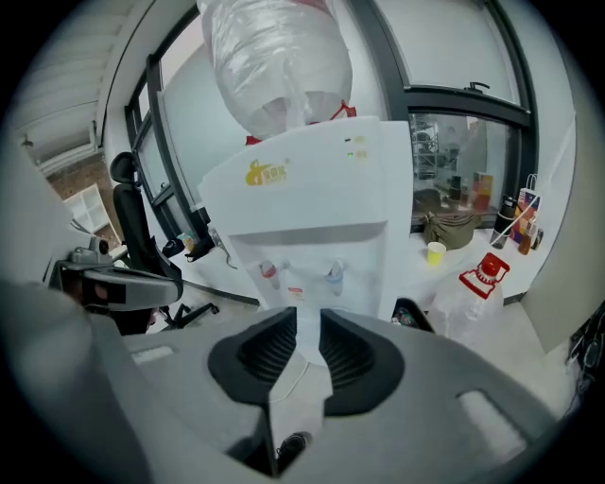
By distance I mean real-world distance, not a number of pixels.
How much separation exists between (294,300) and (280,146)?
1.034 feet

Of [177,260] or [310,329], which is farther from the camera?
[177,260]

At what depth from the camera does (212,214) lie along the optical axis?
21.9 cm

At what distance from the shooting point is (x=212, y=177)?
177 mm

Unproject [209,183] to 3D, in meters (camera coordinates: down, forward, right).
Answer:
(-0.085, 0.185, -0.144)

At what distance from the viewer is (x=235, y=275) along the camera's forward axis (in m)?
0.837

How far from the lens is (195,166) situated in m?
0.941

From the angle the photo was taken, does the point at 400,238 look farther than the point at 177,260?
No

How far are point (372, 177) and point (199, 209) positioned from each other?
5.110ft

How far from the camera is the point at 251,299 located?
95.3 centimetres

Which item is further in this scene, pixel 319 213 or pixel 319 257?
pixel 319 257

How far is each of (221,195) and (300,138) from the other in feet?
0.458

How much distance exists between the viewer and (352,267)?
22.7cm

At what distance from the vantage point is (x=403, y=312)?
0.545 m

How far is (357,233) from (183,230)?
2225 mm

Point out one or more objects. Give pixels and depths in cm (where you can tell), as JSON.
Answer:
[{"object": "red-capped jug", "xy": [477, 294]}, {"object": "white counter", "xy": [416, 269], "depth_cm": 51.3}]

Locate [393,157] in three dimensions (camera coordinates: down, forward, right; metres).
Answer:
(-0.075, 0.106, 0.080)

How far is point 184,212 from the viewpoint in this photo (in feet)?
3.704
